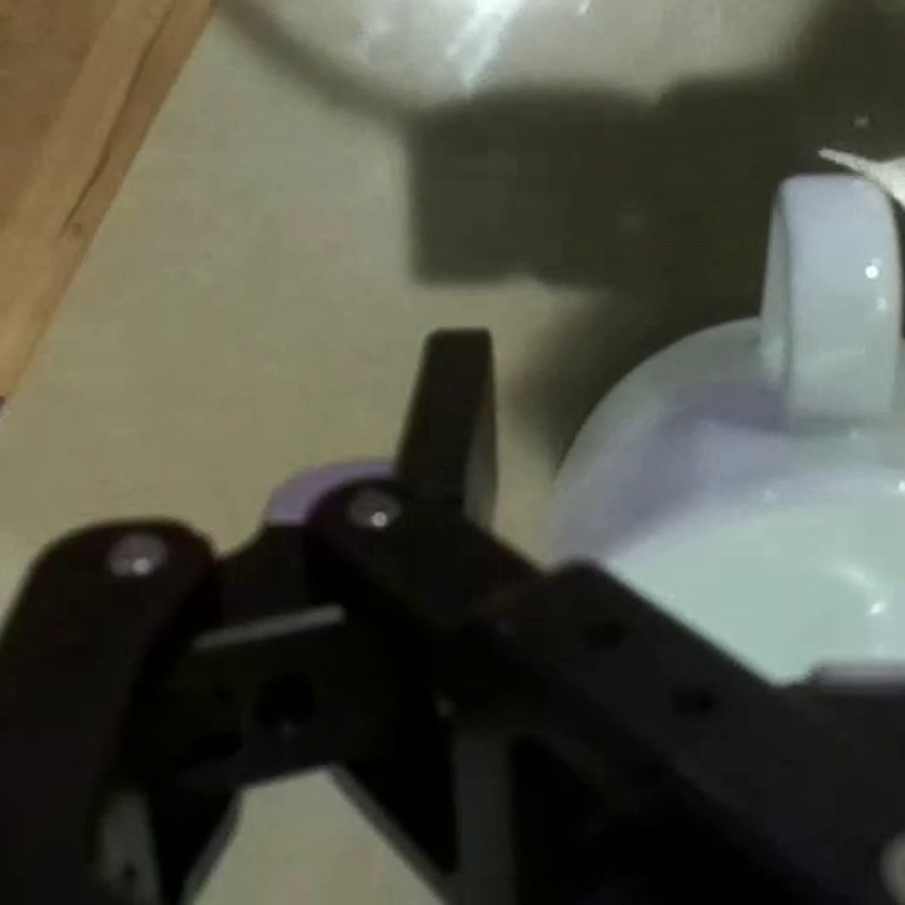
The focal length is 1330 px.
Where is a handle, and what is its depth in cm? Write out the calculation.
Position in the image: (833, 254)
Endpoints: (831, 175), (831, 419)
Span in pixels = 419 - 175 = 244 px
Actual span: about 3.0 cm
Distance = focal length * actual span / span in pixels = 1330 * 3.0 / 244 = 16.4 cm
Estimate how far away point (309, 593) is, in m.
0.115
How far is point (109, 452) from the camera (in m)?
0.228
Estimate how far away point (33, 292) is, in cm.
122.5
